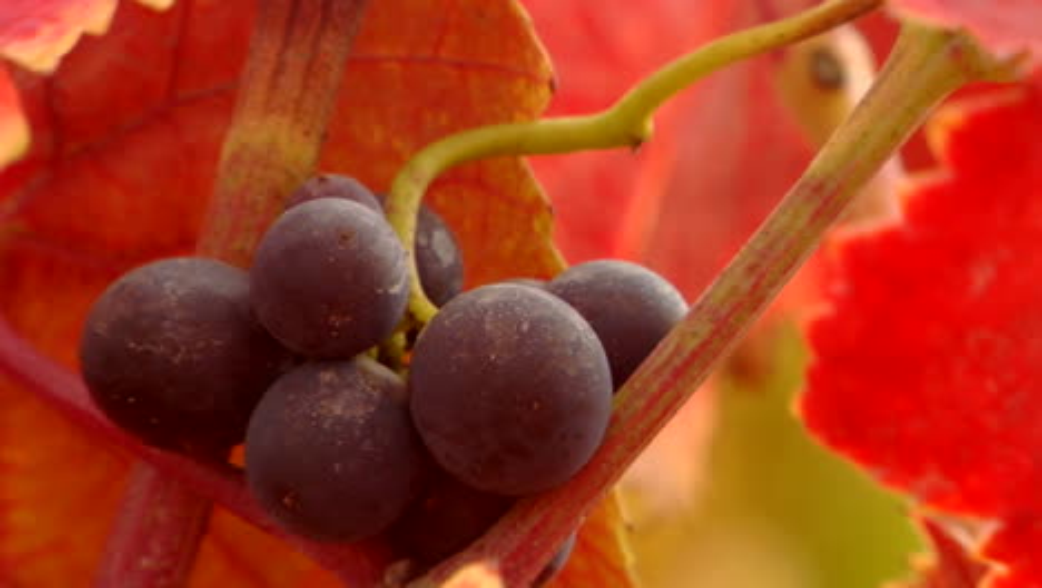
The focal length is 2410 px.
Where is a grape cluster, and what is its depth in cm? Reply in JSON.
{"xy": [339, 390], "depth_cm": 16.8}
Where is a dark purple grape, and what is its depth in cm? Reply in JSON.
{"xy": [179, 355], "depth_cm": 17.2}
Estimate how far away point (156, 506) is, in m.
0.185
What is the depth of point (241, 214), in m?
0.185
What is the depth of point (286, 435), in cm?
16.8
